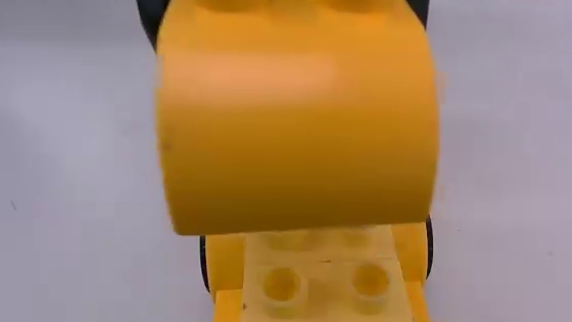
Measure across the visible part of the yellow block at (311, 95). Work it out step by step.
Physical size ≈ 3.3 cm
Endpoints: (157, 95), (435, 95)
Size in pixels = 435 - 157 = 278 px
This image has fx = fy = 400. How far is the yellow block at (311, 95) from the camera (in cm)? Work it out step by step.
Distance = focal length · physical size / size in pixels = 400 · 3.3 / 278 = 4.7 cm
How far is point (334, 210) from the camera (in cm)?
5.3
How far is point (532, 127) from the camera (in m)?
0.182
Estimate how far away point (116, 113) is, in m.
0.186
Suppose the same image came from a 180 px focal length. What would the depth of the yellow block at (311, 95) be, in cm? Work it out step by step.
Distance = focal length · physical size / size in pixels = 180 · 3.3 / 278 = 2.1 cm
